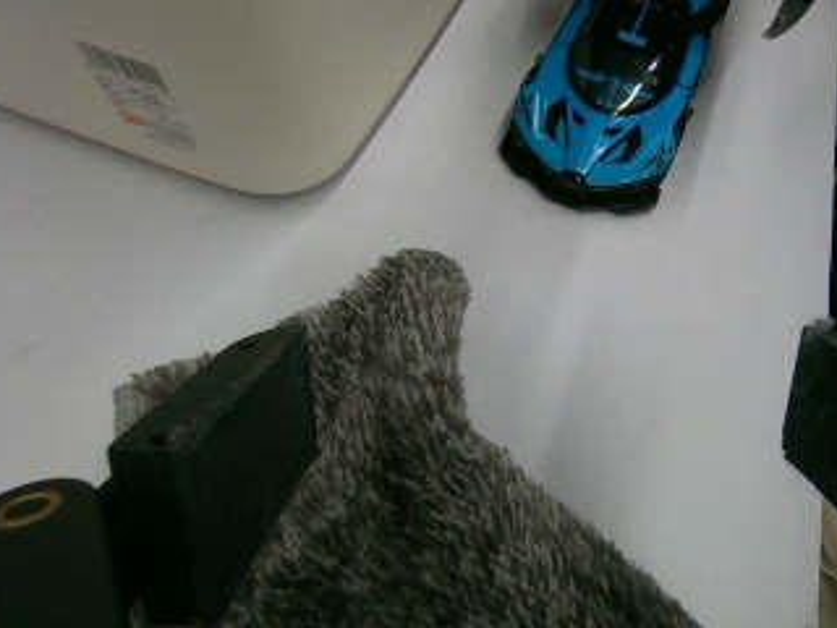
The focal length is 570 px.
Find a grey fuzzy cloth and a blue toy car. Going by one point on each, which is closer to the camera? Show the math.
Grey fuzzy cloth: pixel (425, 540), depth ~ 10.0 cm
Blue toy car: pixel (602, 111), depth ~ 22.1 cm
Depths: 10.0 < 22.1
Closer to the camera: grey fuzzy cloth
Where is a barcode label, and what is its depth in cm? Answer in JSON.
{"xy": [142, 71], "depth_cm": 15.5}
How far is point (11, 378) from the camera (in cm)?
17.7
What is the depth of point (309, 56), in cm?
15.5
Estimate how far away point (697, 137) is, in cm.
25.2
